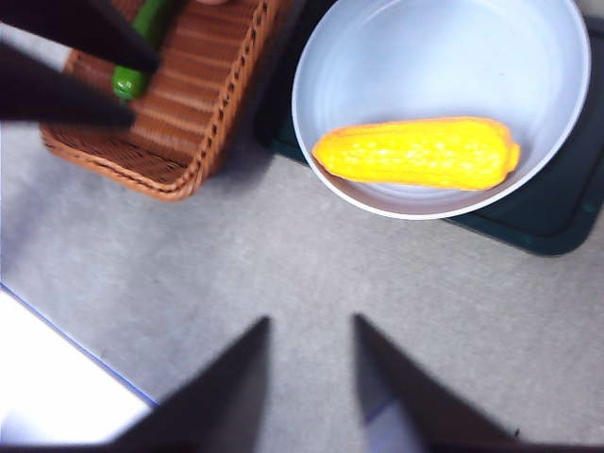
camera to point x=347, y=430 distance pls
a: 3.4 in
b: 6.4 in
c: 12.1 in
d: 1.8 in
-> c
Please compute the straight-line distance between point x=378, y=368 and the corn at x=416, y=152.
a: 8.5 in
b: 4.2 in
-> a
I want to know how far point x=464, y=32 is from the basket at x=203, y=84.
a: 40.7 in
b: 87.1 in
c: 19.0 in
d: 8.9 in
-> d
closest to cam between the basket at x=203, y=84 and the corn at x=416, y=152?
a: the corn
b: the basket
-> a
